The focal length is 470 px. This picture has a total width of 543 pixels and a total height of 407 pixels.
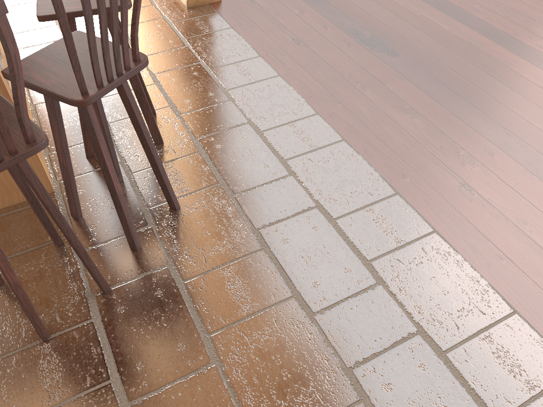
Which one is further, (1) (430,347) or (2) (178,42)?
(2) (178,42)

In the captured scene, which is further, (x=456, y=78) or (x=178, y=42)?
(x=178, y=42)

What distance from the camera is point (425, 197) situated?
99.5 inches

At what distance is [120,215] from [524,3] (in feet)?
13.2

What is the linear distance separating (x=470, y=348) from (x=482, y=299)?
0.26 metres

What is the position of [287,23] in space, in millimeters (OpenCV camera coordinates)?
(130, -1502, 3911)

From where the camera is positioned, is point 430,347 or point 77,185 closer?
point 430,347

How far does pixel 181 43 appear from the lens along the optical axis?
3664 mm

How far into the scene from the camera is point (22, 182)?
6.15 ft

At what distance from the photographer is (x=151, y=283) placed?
2.14 meters

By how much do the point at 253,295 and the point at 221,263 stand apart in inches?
9.3

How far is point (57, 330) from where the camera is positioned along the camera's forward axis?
1981 millimetres

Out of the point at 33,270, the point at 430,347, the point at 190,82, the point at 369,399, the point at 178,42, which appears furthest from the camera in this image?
the point at 178,42

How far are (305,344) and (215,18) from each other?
9.86ft

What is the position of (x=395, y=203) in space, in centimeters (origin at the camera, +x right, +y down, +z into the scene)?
(66, 0, 250)

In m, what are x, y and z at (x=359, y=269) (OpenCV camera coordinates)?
(0.41, 0.31, 2.20)

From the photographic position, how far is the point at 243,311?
2048 millimetres

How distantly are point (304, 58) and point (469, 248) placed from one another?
1.94m

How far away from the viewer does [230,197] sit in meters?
2.52

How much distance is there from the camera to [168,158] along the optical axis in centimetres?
274

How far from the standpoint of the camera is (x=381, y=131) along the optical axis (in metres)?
2.92

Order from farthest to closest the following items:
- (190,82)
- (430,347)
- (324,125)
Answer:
(190,82)
(324,125)
(430,347)

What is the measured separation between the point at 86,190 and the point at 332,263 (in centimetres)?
138
